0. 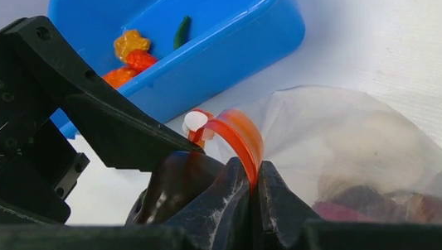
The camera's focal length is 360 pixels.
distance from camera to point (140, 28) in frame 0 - 66.0 cm
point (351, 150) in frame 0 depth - 35.2 cm
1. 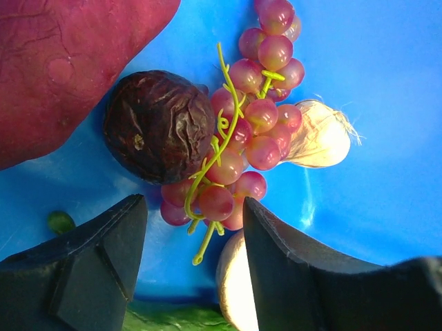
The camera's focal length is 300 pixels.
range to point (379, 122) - 20.4 cm
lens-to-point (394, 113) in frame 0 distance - 34.1 cm
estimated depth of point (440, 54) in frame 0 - 33.1 cm
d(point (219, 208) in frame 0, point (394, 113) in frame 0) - 30.5 cm
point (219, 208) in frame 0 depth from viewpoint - 9.2 cm
